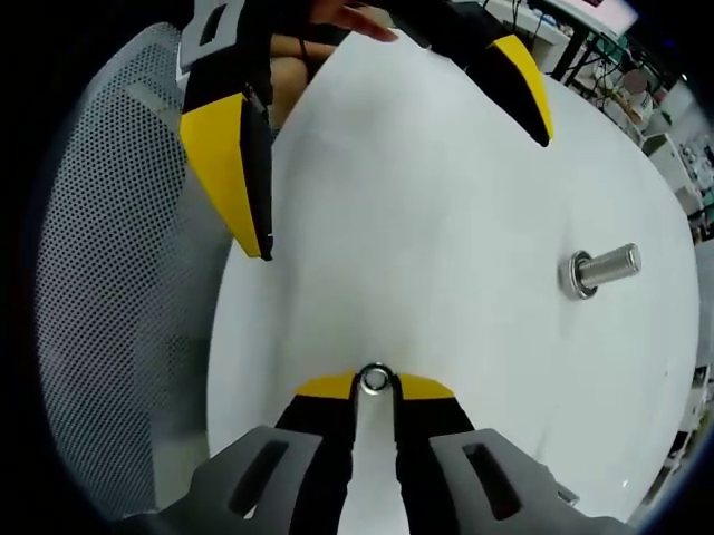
### Out of the surface at column 337, row 174 and the washer located at column 375, row 378, which one is the farther away?
The surface at column 337, row 174.

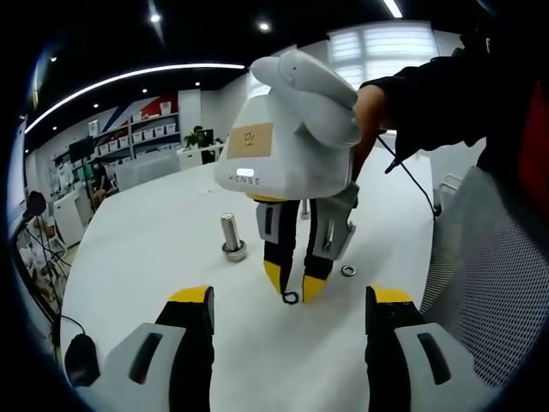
### Out of the large upright bolt located at column 232, row 237 and the surface at column 230, row 340, which one is the farther away?
The large upright bolt located at column 232, row 237.

